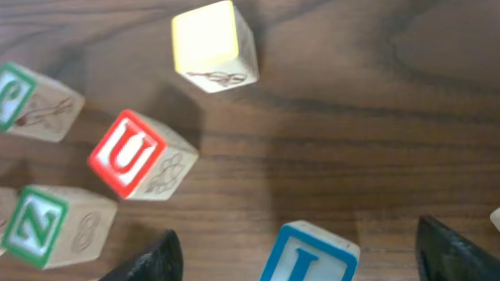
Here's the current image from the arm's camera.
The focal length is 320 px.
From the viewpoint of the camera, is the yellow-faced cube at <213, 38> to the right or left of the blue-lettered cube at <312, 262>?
left
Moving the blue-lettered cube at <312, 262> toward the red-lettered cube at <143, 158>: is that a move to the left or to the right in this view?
left
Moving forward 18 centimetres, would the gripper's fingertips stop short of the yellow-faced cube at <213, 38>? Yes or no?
no
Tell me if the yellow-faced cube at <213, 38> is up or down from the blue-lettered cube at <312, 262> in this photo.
up
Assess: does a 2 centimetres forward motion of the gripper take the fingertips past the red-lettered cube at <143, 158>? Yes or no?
no
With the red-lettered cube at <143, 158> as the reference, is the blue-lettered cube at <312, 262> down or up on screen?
down
